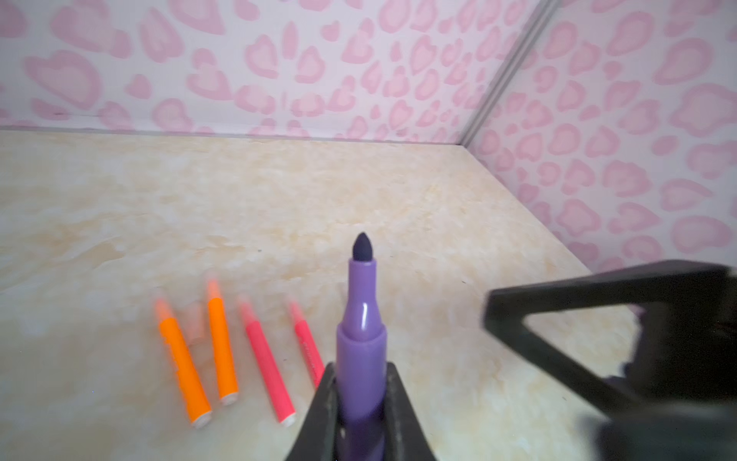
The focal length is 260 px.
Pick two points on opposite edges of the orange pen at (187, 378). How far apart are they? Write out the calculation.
Physical span: about 13.3 cm
Opposite edges: (157, 294), (204, 425)
Span in pixels = sqrt((204 - 157)^2 + (425 - 294)^2) = 139 px
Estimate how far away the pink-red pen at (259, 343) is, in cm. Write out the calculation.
Physical span: about 13.4 cm
Opposite edges: (243, 296), (289, 425)
Span in pixels = sqrt((289 - 243)^2 + (425 - 296)^2) = 137 px
Distance from the camera = focal length * physical span / span in pixels = 260 * 13.4 / 137 = 25.4 cm
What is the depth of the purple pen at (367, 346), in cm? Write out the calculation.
Physical span: about 1.4 cm
Opposite edges: (336, 346), (386, 347)
Span in pixels = sqrt((386 - 336)^2 + (347 - 346)^2) = 50 px
Distance from the camera = focal length * physical span / span in pixels = 260 * 1.4 / 50 = 7.3 cm
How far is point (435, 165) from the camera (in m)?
0.679
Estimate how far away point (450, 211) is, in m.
0.562
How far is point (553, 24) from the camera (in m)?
0.634
